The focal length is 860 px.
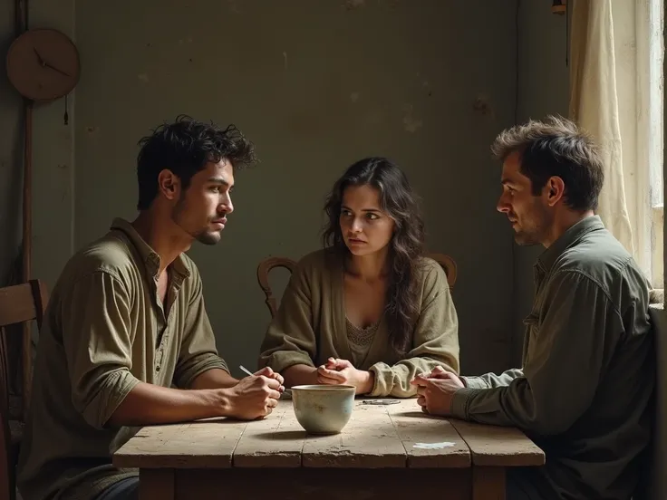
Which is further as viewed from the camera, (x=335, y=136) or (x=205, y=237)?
(x=335, y=136)

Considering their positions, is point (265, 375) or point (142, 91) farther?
point (142, 91)

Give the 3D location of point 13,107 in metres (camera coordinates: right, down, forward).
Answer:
(-1.60, -0.71, 4.30)

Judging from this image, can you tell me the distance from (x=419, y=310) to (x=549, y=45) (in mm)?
1451

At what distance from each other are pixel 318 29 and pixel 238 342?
1615mm

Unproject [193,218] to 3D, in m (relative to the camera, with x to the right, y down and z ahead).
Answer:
(-0.40, -0.09, 2.43)

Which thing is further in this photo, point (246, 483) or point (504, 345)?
point (504, 345)

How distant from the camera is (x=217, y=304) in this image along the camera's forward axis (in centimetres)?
430

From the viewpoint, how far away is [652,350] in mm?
2021

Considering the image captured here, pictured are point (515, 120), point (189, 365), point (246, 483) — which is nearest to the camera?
point (246, 483)

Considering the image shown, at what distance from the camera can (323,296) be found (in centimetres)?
289

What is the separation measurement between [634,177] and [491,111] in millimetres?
1551

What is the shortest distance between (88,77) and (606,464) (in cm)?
328

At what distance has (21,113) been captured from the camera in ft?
14.1

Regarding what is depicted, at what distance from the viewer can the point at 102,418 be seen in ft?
6.53

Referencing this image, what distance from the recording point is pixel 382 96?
4.28m

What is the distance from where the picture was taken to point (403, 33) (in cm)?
428

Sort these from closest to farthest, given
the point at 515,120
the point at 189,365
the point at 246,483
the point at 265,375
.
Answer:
1. the point at 246,483
2. the point at 265,375
3. the point at 189,365
4. the point at 515,120

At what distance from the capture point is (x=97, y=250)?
2189 mm

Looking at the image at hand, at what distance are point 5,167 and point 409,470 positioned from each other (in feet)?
10.8

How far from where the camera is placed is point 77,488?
6.69 feet

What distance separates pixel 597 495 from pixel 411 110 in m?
2.64

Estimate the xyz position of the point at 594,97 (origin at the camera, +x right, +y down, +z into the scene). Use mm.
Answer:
(828, -485, 2732)
